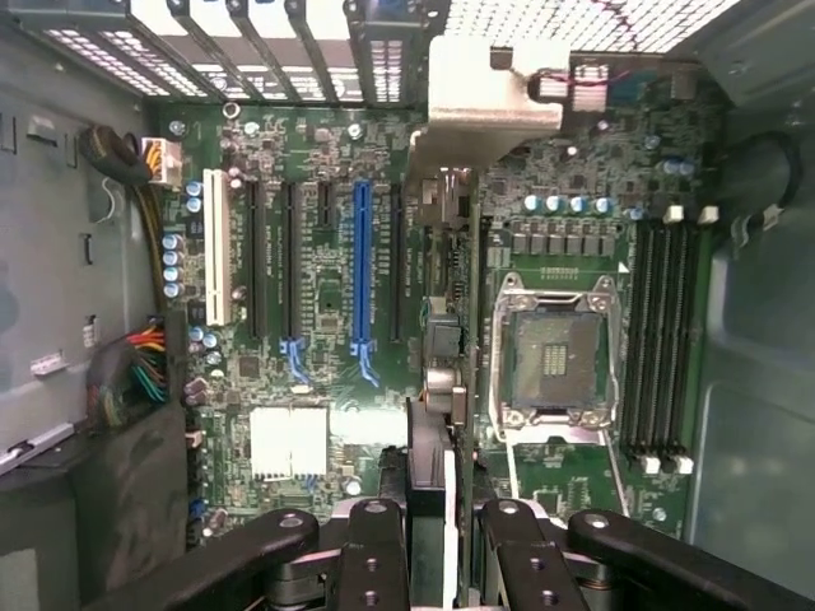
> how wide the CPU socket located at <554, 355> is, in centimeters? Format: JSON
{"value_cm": 7.6}
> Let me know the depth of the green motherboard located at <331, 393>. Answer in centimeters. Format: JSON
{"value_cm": 29.8}
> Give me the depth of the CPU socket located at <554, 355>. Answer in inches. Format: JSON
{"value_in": 11.7}
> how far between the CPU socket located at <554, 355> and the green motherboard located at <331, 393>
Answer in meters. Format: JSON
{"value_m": 0.134}
